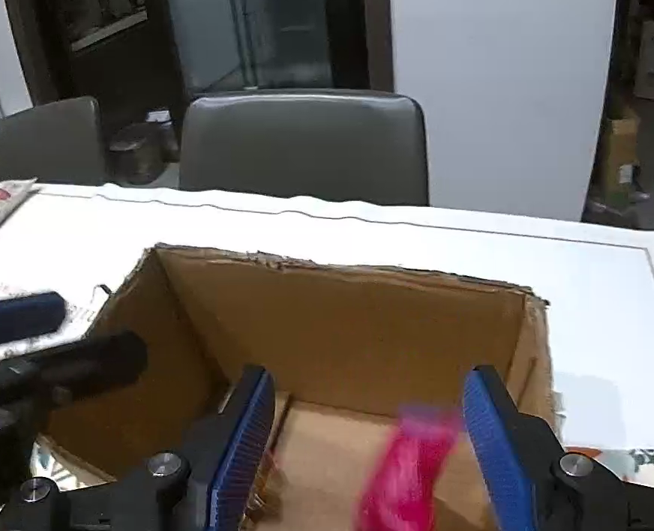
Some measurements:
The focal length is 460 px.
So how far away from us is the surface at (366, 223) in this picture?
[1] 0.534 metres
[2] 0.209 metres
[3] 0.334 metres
[1]
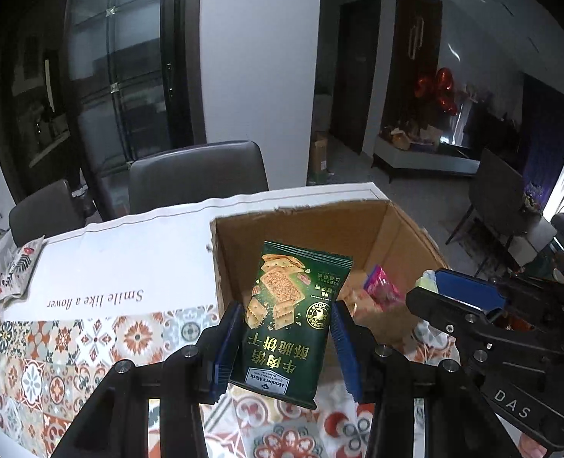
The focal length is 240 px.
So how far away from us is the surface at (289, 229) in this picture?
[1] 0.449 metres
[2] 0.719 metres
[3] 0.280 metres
[3]
